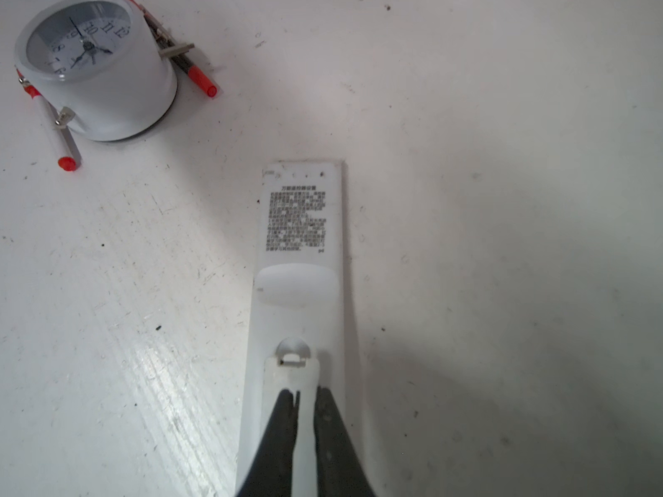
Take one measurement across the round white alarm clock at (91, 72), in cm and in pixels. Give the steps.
True span ~ 7.6 cm
Endpoints: (54, 106), (147, 23)
Apparent span = sqrt((147 - 54)**2 + (106 - 23)**2) = 125 px
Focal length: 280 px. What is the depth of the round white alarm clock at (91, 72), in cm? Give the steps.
Depth = focal length * true span / apparent span = 280 * 7.6 / 125 = 17.0 cm
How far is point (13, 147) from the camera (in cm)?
21.4
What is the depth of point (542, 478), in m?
0.128
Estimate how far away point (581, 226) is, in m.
0.163
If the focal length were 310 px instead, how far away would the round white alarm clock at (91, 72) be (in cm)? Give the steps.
Depth = focal length * true span / apparent span = 310 * 7.6 / 125 = 18.8 cm
